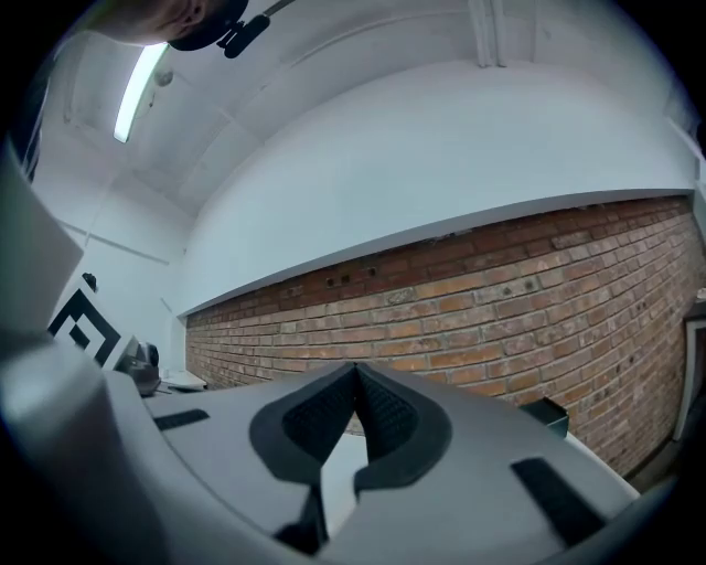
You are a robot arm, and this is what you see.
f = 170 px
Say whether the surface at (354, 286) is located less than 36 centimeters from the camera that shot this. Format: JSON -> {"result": false}
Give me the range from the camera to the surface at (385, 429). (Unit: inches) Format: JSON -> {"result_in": 3}
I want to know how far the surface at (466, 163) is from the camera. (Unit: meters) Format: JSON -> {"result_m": 0.45}
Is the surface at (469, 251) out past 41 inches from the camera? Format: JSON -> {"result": false}
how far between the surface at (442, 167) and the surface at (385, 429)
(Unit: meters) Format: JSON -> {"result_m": 0.70}
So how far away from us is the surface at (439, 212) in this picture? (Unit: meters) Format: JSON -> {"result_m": 0.45}
